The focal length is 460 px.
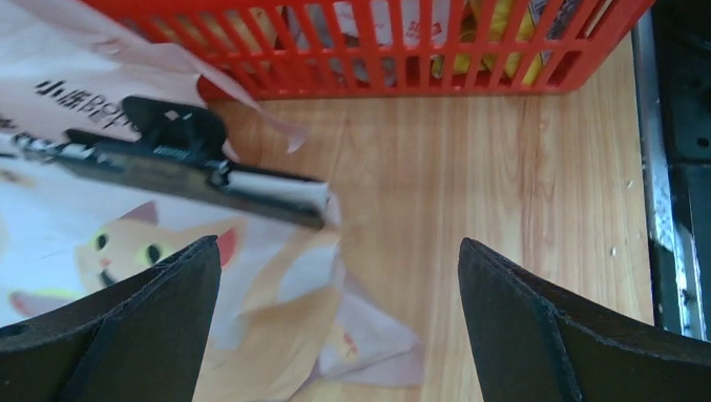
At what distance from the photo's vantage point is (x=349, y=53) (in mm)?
260

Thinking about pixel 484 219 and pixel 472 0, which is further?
pixel 484 219

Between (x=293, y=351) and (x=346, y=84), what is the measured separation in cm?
18.0

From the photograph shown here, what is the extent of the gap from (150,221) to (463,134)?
0.204 m

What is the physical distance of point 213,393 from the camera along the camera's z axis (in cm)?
21.4

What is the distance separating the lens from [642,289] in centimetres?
25.7

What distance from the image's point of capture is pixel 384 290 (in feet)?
0.920

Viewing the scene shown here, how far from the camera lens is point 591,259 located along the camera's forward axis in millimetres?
267

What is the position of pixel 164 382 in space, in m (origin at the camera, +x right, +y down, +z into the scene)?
(-0.044, 0.041, 0.102)

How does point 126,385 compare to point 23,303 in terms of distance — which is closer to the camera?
point 126,385

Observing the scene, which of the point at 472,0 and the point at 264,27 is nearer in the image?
the point at 472,0

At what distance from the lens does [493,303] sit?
116 mm

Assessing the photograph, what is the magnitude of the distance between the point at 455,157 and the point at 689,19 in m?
0.166

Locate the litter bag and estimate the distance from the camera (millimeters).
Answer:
[4,212], 194 millimeters

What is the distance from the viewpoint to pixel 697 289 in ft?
0.823

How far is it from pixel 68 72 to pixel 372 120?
18.5 centimetres

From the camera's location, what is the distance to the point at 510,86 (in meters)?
0.291

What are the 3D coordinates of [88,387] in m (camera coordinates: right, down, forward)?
(-0.043, 0.030, 0.071)
